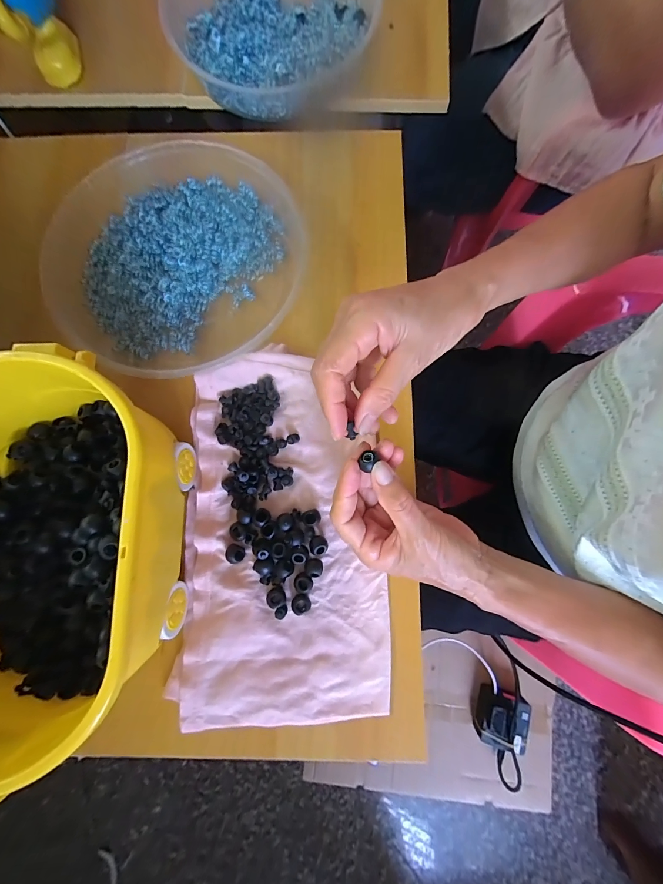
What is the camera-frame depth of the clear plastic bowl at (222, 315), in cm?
31.1
